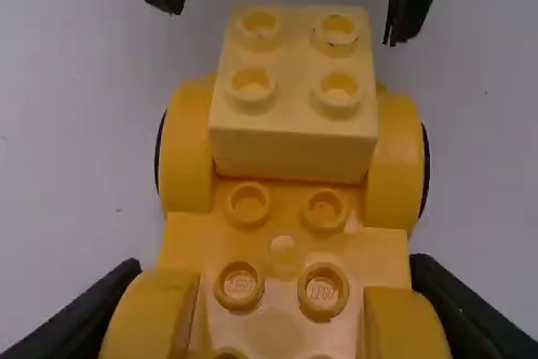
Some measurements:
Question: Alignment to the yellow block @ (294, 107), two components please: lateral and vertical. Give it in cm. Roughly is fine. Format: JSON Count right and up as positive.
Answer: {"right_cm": 0, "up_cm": 4}

